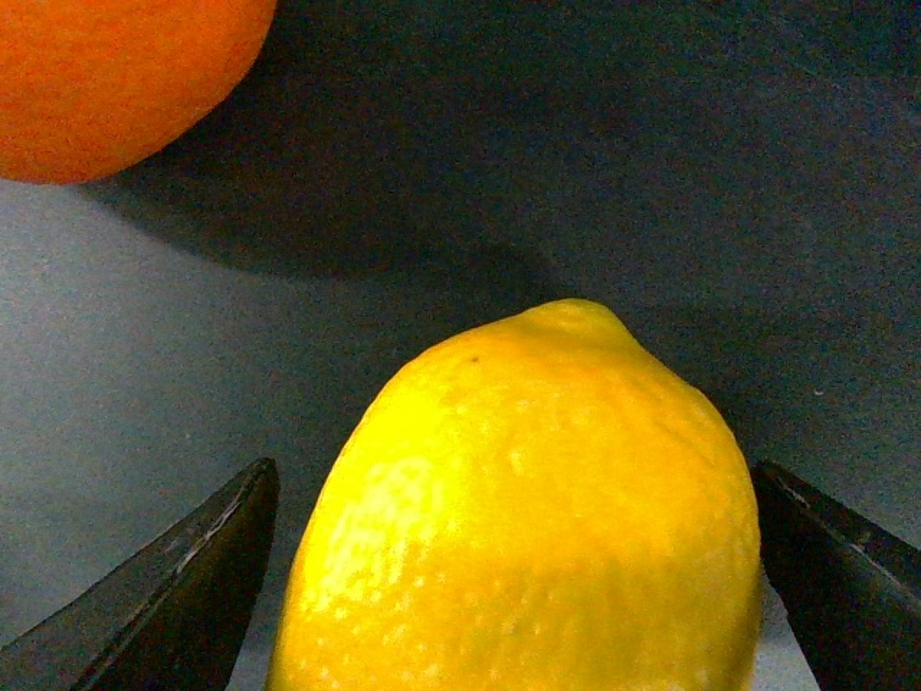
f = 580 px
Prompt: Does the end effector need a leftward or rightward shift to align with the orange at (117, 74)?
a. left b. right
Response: a. left

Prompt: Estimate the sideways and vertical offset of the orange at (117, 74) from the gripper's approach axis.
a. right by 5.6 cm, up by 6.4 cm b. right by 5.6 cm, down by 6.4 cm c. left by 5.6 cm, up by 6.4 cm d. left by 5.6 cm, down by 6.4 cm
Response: c. left by 5.6 cm, up by 6.4 cm

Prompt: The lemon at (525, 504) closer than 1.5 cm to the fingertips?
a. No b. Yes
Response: a. No

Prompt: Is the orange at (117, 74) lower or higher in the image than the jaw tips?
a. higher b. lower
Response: a. higher

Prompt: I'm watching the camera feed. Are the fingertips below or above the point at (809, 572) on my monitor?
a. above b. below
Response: a. above

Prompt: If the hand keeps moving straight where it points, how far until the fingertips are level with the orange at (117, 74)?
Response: 1.3 cm

